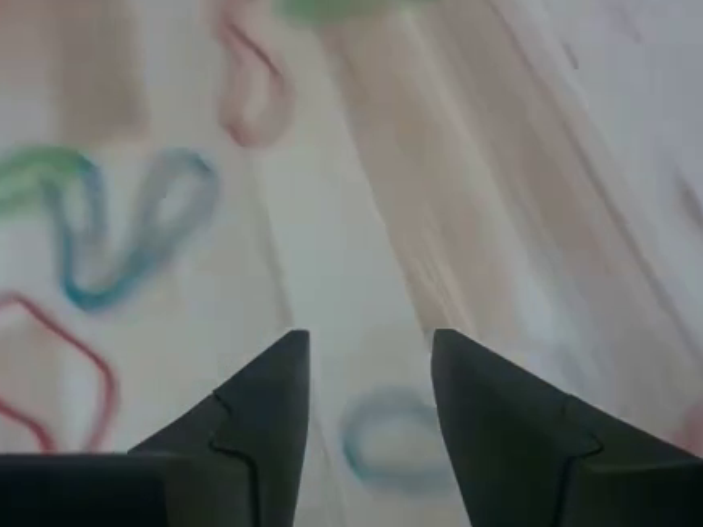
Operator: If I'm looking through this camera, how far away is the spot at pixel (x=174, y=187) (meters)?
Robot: It's 0.222 meters away.
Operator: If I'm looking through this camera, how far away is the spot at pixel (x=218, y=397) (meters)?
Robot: It's 0.073 meters away.
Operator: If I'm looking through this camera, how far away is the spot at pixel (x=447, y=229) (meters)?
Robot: It's 0.197 meters away.
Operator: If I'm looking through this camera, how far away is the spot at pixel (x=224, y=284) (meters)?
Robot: It's 0.203 meters away.
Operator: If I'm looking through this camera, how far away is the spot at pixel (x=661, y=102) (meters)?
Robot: It's 0.202 meters away.
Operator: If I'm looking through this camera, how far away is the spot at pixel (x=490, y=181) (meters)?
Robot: It's 0.201 meters away.
